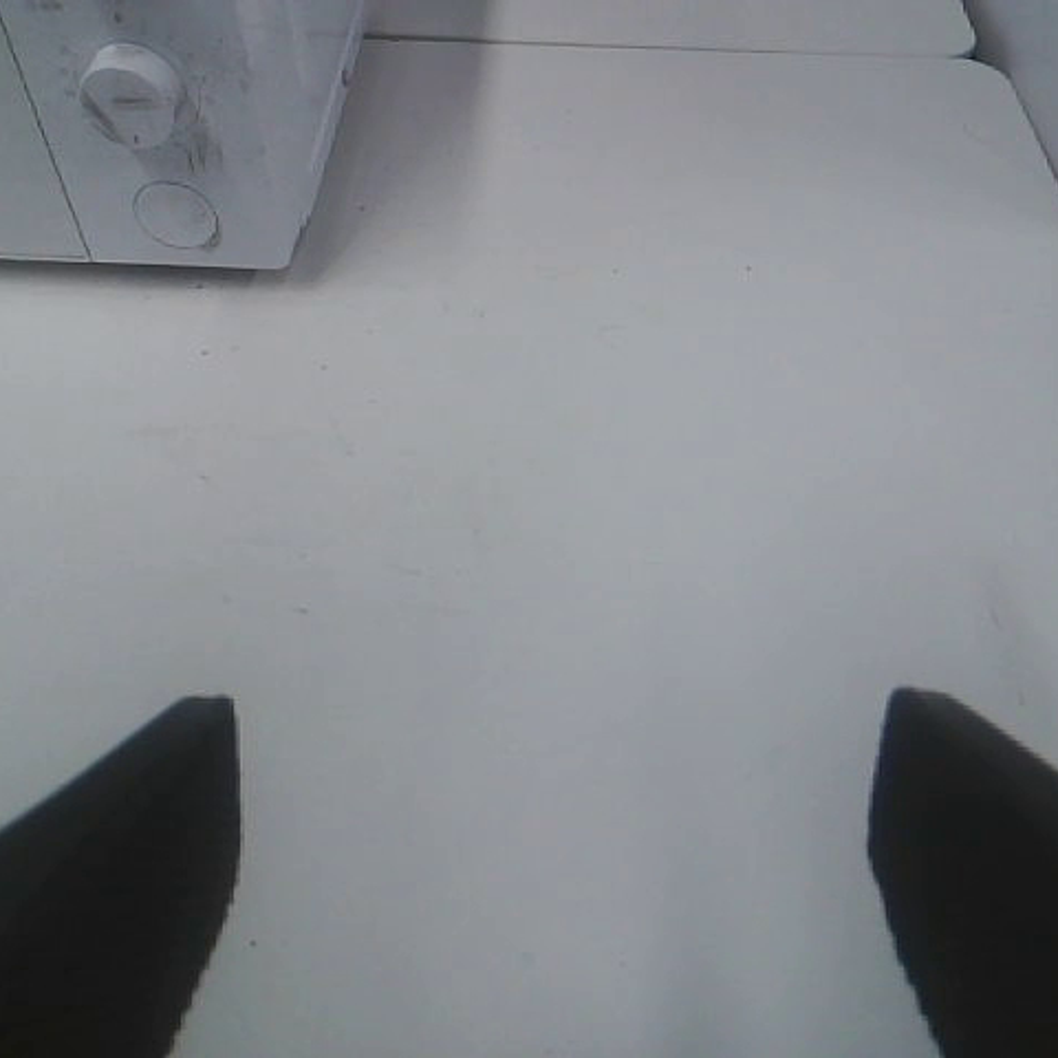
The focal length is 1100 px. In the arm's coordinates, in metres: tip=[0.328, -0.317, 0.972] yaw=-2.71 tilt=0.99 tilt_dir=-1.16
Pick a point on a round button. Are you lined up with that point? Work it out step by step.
Round button: pixel (179, 212)
Spot straight below the gripper: below the picture
Offset right in the picture: about -0.153 m
Offset up in the picture: about 0.341 m
Picture right, in the arm's axes = (cos(yaw), sin(yaw)) = (cos(-2.71), sin(-2.71)) = (-0.908, -0.418)
Picture up, in the arm's axes = (-sin(yaw), cos(yaw)) = (0.418, -0.908)
Move = offset right * picture right + offset up * picture up = -0.153 * (-0.908, -0.418) + 0.341 * (0.418, -0.908) = (0.281, -0.246) m
Target = tip + move = (0.328, -0.317) + (0.281, -0.246) = (0.609, -0.563) m
Distance to move = sqrt(0.281^2 + (-0.246)^2) = 0.373 m
Lined up (within 0.02 m)? 0.373 >= 0.02, so no
